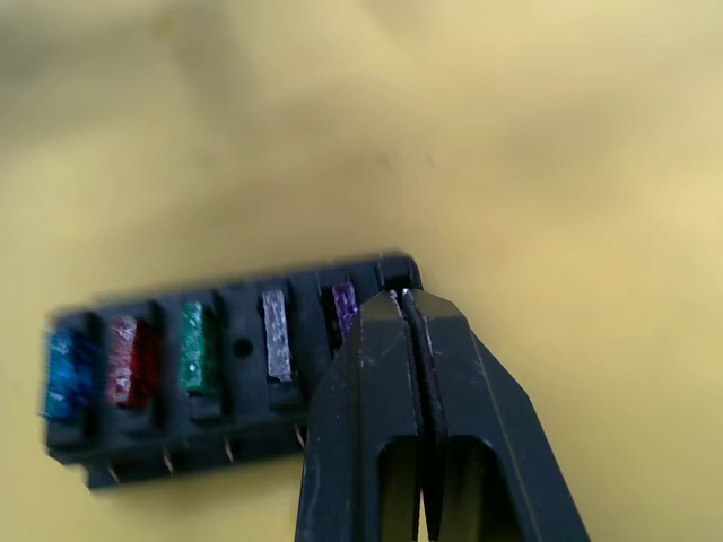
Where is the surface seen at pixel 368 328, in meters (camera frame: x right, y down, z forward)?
(0.001, 0.009, 0.073)

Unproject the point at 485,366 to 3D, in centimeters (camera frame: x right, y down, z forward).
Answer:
(1.9, 1.5, 6.8)

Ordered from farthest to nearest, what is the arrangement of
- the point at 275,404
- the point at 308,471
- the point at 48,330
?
the point at 48,330
the point at 275,404
the point at 308,471

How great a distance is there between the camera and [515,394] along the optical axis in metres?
0.065

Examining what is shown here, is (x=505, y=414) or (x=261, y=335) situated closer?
(x=505, y=414)

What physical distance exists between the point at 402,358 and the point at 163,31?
0.201m

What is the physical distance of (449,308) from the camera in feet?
0.264

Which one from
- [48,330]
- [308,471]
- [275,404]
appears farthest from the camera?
[48,330]

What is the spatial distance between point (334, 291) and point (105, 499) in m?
0.081

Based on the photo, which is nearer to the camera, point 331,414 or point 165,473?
point 331,414

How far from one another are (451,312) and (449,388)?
0.018 metres

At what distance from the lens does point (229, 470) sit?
11.5cm

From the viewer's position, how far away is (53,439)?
0.335 ft

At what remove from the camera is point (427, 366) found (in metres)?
0.068

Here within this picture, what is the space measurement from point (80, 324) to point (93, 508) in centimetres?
4.8

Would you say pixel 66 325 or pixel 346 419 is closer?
pixel 346 419

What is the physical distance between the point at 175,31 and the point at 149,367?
159mm

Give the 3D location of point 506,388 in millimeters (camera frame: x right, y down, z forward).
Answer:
(21, 17, 65)

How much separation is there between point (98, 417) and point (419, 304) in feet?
0.276

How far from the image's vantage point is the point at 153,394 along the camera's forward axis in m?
0.109

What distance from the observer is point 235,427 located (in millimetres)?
107

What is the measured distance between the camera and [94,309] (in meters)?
0.116

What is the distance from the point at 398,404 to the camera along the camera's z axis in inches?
2.38
